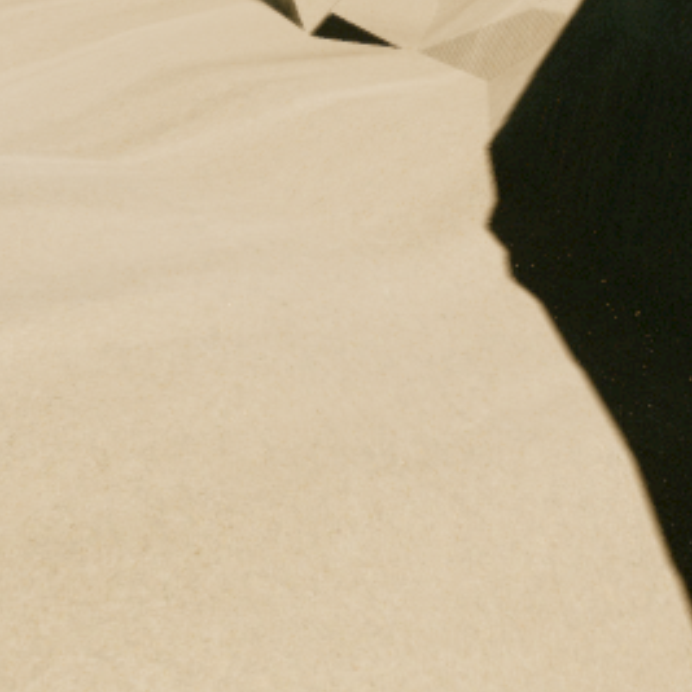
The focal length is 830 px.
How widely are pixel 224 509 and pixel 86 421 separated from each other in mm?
343

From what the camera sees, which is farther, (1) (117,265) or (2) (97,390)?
(1) (117,265)

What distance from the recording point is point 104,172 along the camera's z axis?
298cm

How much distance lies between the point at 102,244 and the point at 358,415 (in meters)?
0.97

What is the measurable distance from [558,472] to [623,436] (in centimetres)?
23

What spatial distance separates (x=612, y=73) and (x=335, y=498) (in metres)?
1.90

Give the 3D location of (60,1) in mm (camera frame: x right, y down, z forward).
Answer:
(-1913, -2300, 5108)

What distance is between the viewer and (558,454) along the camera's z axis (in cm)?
208

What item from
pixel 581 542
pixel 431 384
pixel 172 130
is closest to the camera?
pixel 581 542

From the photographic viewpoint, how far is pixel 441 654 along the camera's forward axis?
1.62 m

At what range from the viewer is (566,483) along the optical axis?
6.61 ft

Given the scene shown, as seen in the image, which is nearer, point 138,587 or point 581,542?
point 138,587

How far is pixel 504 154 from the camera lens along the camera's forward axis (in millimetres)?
3083

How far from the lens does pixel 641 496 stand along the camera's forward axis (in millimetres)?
2043

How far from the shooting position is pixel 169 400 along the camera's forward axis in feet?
6.10

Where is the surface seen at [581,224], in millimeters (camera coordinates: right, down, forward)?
(780, -424, 2805)

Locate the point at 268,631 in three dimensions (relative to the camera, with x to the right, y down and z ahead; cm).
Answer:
(-14, 47, 152)

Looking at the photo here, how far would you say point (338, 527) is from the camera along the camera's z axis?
1.76 metres

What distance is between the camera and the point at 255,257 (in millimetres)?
2479

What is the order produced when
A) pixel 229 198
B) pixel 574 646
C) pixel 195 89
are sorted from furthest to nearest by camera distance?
pixel 195 89 > pixel 229 198 > pixel 574 646

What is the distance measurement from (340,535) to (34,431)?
645mm

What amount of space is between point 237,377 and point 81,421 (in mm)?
385

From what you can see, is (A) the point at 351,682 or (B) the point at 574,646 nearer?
(A) the point at 351,682
